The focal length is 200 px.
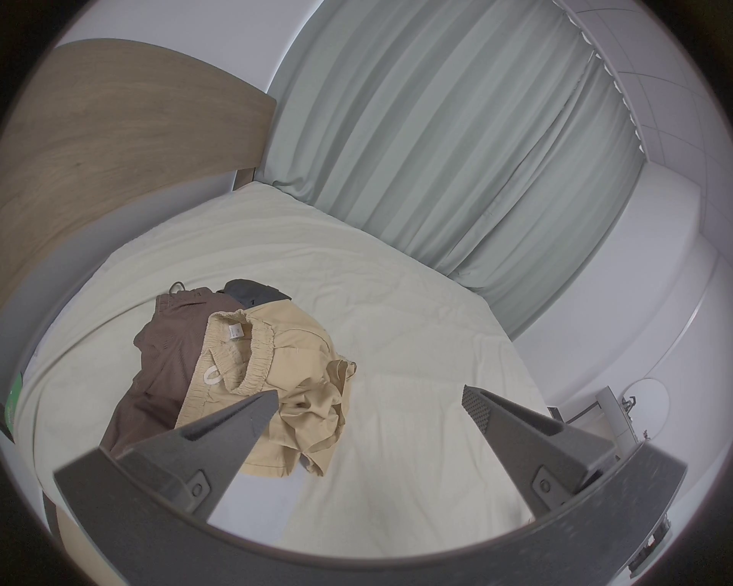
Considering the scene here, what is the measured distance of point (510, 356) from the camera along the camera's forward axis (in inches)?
39.76

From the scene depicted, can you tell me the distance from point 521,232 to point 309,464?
5.712ft

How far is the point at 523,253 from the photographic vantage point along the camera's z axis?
130.7 centimetres

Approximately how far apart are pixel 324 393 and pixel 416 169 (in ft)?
3.97

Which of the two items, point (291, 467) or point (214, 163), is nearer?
point (291, 467)

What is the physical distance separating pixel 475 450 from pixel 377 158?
1337 mm

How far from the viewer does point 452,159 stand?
0.99 m

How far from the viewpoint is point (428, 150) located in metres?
0.95

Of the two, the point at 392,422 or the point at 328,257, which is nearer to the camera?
the point at 392,422

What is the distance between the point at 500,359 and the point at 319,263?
101.1cm

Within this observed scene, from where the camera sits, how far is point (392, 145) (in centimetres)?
92.7

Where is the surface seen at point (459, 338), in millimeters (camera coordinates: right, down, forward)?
(413, 199, 824)

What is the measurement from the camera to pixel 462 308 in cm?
113.5

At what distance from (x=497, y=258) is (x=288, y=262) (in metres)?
1.48

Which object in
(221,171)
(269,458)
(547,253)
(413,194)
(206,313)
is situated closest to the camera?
(269,458)

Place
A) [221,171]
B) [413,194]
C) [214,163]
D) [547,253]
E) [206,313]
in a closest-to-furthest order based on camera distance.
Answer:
[206,313], [214,163], [221,171], [413,194], [547,253]

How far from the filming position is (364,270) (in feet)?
2.74

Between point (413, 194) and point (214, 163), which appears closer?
point (214, 163)

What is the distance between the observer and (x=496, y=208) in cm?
111.1

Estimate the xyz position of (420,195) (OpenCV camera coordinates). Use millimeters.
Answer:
(337, -609, 1129)

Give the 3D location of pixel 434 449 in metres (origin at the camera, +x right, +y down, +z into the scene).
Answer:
(0.158, 0.364, 0.375)

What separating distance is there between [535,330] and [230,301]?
2.48 m

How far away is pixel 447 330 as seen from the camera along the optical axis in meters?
0.81
